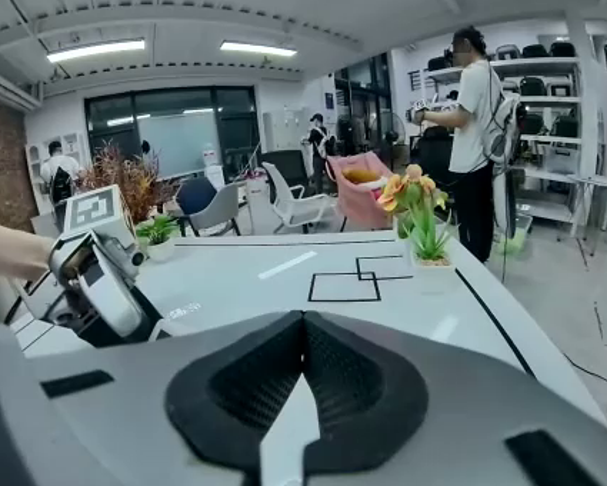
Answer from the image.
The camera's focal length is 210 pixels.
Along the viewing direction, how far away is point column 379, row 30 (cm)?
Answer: 226.2 cm
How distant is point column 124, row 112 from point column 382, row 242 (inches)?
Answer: 183.6 in
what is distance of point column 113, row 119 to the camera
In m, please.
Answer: 2.646 m
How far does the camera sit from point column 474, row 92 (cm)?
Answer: 77.1 cm
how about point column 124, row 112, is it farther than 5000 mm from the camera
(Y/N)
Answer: N
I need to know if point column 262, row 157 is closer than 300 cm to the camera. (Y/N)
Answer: Y
